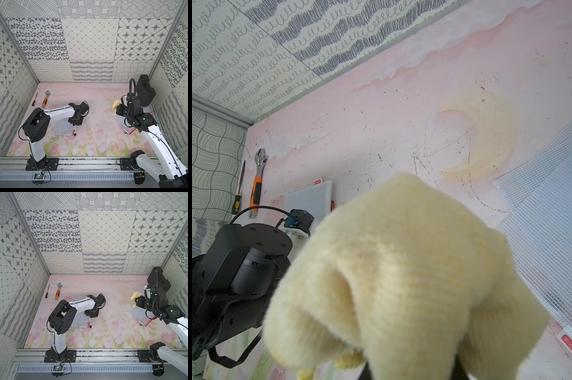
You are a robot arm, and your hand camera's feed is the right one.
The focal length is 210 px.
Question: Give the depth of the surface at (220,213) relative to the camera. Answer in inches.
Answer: 30.0 inches

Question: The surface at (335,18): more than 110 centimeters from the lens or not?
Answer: no

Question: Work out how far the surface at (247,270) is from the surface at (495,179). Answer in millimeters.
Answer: 325 millimeters

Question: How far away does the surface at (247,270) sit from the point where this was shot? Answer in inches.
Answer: 9.3 inches

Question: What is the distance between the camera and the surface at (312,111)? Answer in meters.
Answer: 0.627 meters

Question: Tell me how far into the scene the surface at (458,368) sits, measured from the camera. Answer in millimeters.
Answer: 61 millimeters

